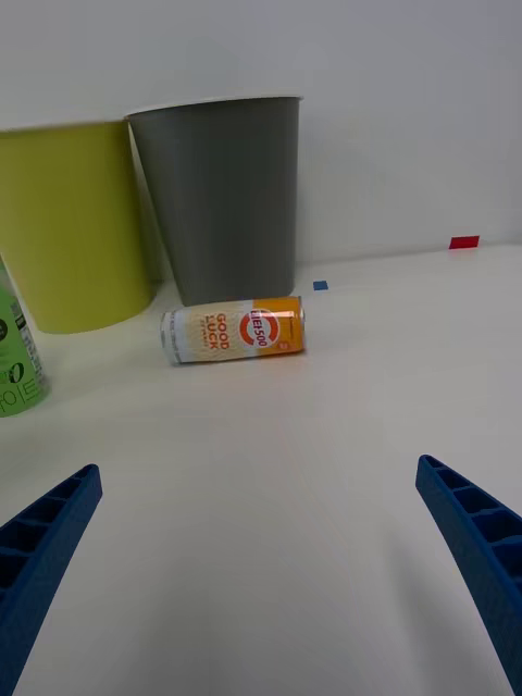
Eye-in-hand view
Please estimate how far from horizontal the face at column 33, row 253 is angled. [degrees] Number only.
84
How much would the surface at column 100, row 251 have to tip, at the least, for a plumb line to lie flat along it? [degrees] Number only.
6
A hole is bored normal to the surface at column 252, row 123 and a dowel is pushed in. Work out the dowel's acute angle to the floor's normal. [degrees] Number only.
76
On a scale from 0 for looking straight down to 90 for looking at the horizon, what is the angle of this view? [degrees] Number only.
64
